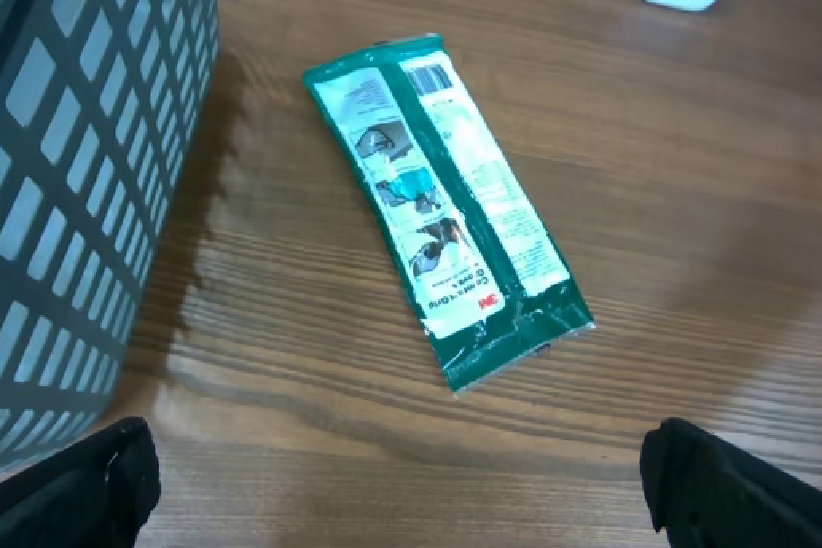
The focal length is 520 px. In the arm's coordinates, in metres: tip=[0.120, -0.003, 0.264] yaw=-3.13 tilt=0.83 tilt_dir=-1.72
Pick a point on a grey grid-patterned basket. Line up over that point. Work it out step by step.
Grey grid-patterned basket: pixel (29, 252)
Spot straight below the gripper: (335, 451)
Gap right in the picture ≈ -0.126 m
Gap up in the picture ≈ 0.067 m
Picture right, in the arm's axes = (cos(yaw), sin(yaw)) = (cos(-3.13), sin(-3.13)) = (-1.000, -0.012)
Picture up, in the arm's axes = (-sin(yaw), cos(yaw)) = (0.012, -1.000)
Move = gap right × picture right + gap up × picture up = -0.126 × (-1.000, -0.012) + 0.067 × (0.012, -1.000) = (0.127, -0.065) m
Goal = tip + move = (0.120, -0.003) + (0.127, -0.065) = (0.247, -0.068) m
Length of the move = √(0.127² + (-0.065)²) = 0.143 m
Lined up to begin with (within 0.02 m)? 0.143 ≥ 0.02, so no
